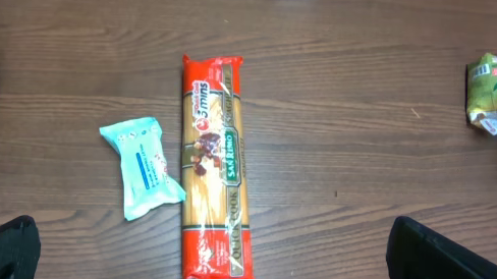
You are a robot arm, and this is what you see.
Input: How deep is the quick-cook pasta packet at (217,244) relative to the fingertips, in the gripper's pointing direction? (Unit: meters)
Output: 0.211 m more.
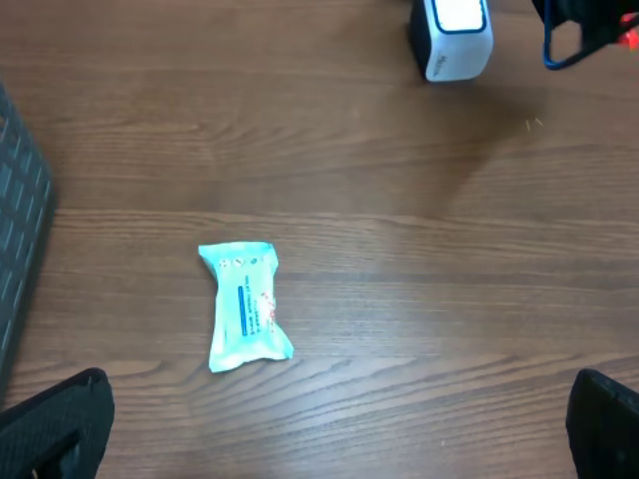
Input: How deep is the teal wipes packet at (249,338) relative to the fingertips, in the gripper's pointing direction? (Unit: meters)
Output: 0.247 m more.
